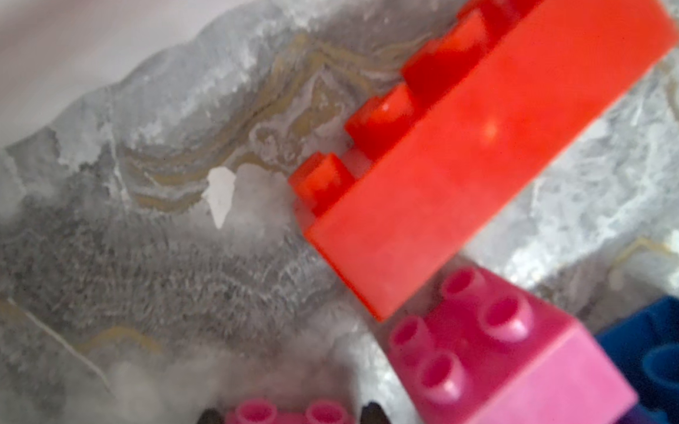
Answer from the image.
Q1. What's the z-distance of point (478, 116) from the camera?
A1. 0.065 m.

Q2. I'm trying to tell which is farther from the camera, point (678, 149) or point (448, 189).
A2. Point (678, 149).

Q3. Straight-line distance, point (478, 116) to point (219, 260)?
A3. 0.061 m.

